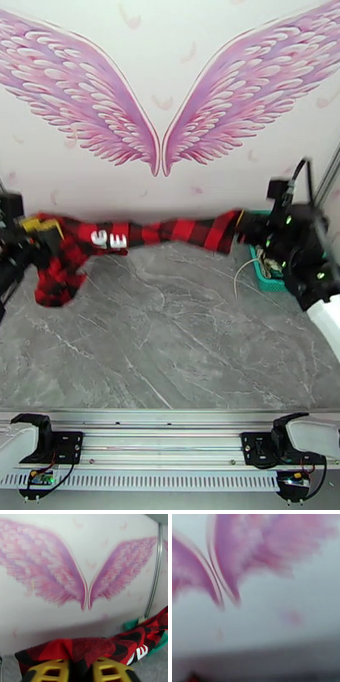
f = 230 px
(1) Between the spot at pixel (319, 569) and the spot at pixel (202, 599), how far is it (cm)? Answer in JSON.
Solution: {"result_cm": 27.4}
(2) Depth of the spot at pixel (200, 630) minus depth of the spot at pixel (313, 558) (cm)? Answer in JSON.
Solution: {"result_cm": 16.0}
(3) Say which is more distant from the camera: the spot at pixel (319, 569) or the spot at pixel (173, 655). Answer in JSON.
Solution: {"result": "spot at pixel (173, 655)"}
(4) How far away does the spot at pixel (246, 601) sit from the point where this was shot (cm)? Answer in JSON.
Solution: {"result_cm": 51.4}
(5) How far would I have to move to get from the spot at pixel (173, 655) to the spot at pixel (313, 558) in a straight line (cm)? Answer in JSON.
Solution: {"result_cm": 51.2}
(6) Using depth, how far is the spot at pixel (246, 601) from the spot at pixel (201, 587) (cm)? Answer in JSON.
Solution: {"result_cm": 10.8}
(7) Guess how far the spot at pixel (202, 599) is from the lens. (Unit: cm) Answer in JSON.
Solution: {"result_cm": 53.2}
